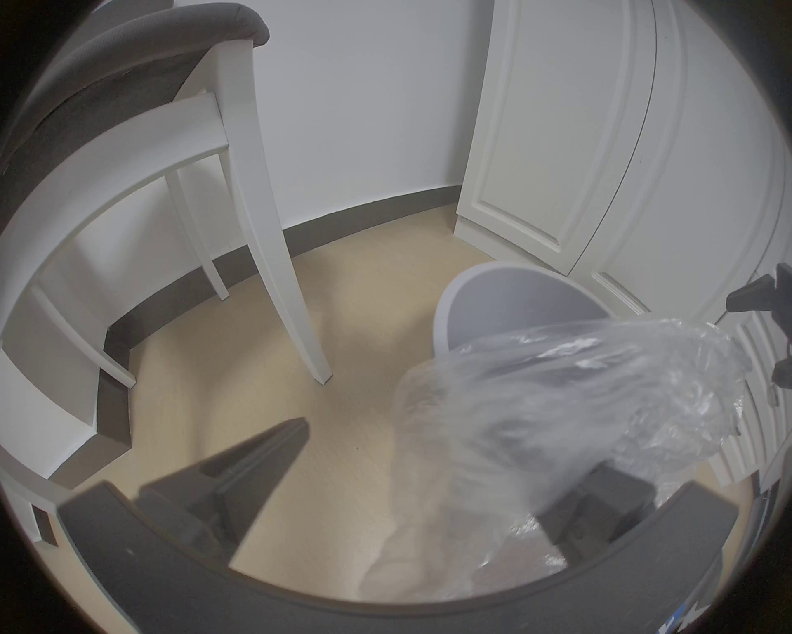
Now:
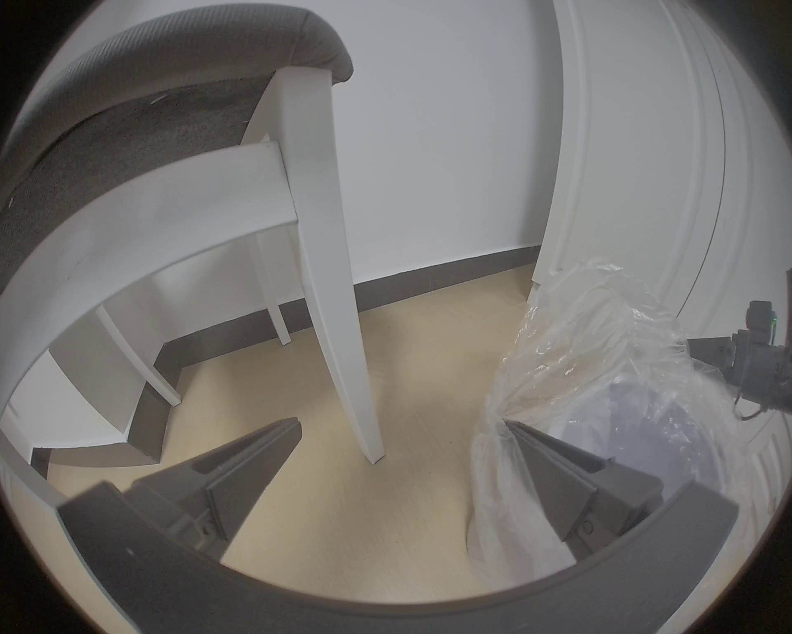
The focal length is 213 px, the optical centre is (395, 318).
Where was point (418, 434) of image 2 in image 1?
[360, 353]
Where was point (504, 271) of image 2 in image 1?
[432, 209]
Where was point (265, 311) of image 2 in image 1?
[200, 269]
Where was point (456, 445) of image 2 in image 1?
[395, 357]
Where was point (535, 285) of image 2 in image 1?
[459, 218]
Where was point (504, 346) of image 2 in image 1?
[432, 272]
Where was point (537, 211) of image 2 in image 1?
[463, 151]
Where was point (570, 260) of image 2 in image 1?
[490, 193]
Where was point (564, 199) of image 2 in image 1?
[484, 137]
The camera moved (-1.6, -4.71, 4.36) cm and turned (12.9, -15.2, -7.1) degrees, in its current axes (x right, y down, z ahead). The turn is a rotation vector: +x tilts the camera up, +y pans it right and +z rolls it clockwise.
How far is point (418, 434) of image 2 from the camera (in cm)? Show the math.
Same point in image 1: (360, 353)
Lens distortion: too large to triangulate
Depth by eye ≈ 33.8 cm
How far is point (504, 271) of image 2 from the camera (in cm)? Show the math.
Same point in image 1: (432, 209)
Lens distortion: too large to triangulate
Depth by eye ≈ 83.8 cm
